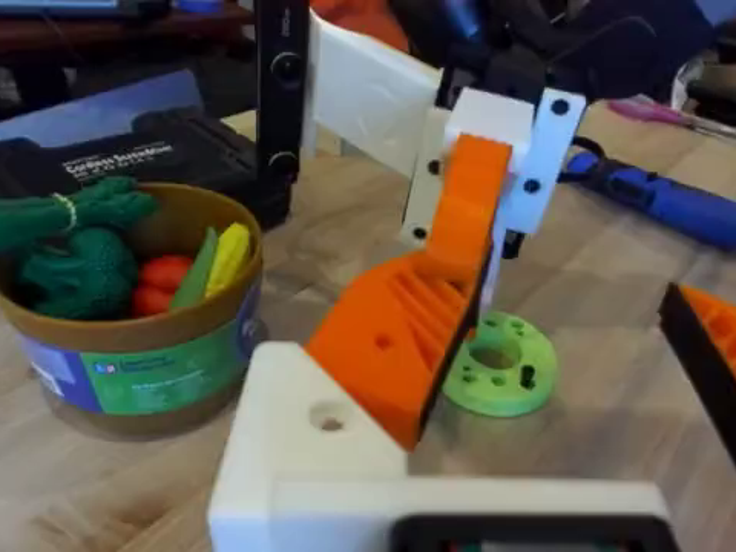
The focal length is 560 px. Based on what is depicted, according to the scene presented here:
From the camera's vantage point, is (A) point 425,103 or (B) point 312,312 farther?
(B) point 312,312

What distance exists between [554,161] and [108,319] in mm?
257

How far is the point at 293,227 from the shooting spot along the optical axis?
1.710 feet

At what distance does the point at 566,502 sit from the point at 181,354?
0.25m

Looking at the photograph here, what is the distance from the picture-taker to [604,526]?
2.93 inches

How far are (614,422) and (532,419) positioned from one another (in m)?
0.06

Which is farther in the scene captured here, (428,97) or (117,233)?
(117,233)

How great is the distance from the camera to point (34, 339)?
28.0 cm

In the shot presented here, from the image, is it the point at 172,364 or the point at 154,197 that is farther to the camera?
the point at 154,197

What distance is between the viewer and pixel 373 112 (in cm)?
30.7

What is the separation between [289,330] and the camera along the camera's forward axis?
41.2cm

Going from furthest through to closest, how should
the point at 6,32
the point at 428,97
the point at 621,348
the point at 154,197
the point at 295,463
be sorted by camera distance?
the point at 6,32 → the point at 621,348 → the point at 154,197 → the point at 428,97 → the point at 295,463

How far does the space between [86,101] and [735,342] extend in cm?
158.4

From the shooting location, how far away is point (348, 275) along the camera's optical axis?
1.539 feet

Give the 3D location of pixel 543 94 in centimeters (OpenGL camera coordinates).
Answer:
(7.6, 7.9, -23.9)

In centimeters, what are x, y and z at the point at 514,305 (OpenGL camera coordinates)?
(12.0, -2.5, -45.1)

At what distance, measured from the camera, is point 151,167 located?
0.47 metres

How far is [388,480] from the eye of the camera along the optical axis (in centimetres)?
8.7

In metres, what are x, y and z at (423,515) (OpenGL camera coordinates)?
(0.008, -0.034, -0.079)

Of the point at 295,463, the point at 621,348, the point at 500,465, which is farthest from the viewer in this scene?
the point at 621,348

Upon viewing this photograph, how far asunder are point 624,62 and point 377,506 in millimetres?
319

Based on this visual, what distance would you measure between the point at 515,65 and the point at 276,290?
268mm

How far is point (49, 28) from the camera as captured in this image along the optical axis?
1297 mm
